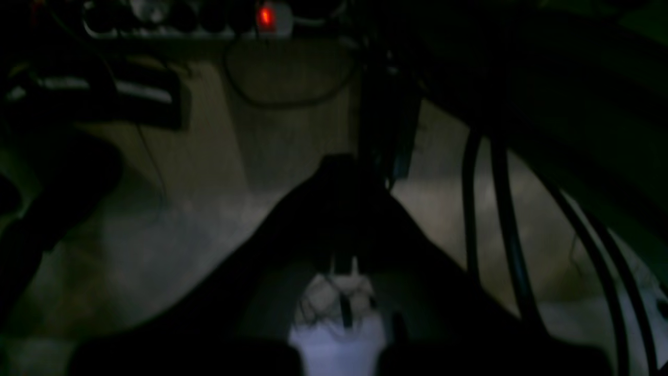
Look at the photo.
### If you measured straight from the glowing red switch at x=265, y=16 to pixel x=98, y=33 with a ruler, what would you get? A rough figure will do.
249mm

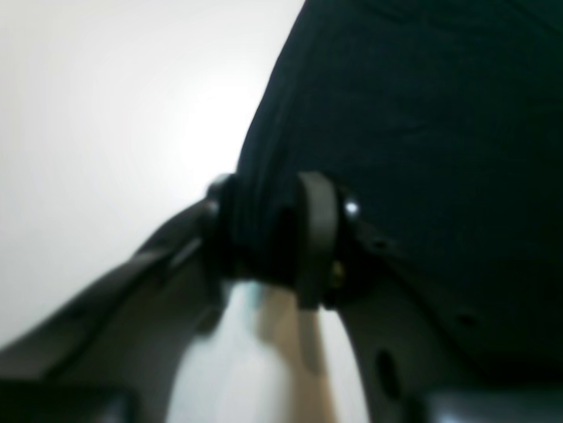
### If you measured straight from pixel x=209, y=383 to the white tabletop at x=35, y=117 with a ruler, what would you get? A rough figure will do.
113mm

